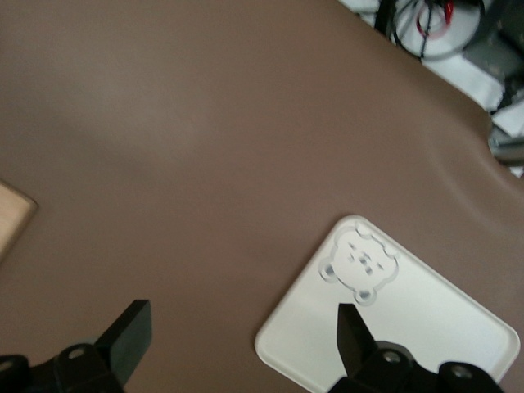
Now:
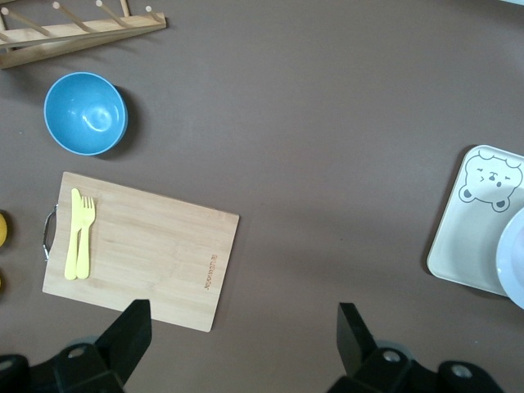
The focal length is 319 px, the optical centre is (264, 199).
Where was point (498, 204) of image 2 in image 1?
[361, 293]
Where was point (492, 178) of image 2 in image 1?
[362, 260]
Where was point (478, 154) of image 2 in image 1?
[354, 226]
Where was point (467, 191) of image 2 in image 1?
[330, 266]
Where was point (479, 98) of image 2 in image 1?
[374, 163]
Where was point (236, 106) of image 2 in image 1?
[78, 66]
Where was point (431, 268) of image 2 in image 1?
[259, 347]
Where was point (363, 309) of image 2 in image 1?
[160, 375]
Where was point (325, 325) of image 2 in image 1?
hidden
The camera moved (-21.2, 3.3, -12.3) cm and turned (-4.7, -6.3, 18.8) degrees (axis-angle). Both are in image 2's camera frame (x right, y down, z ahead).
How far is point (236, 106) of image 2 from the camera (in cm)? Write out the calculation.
Match in image 1: (78, 66)
Lens distortion: small
Corrected for the turn = (78, 66) rotated by (4.7, 6.3, -18.8) degrees = (82, 104)
Disparity in x = 82 − 236 = -154 px
Pixels from centre = 82 − 264 = -182 px
Depth = (focal length × move right − pixels from centre × move ahead) ÷ disparity = (319 × (-21.2) − (-182) × (-12.3)) ÷ (-154) = (-6762.8 − 2238.6) ÷ (-154) = -9001.4 ÷ (-154) = 58.5 cm
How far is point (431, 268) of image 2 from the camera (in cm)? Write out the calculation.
Match in image 1: (259, 347)
Lens distortion: small
Corrected for the turn = (259, 347) rotated by (4.7, 6.3, -18.8) degrees = (336, 307)
Disparity in x = 336 − 431 = -95 px
Pixels from centre = 336 − 264 = 72 px
Depth = (focal length × move right − pixels from centre × move ahead) ÷ disparity = (319 × (-21.2) − 72 × (-12.3)) ÷ (-95) = (-6762.8 − (-885.6)) ÷ (-95) = -5877.2 ÷ (-95) = 61.9 cm
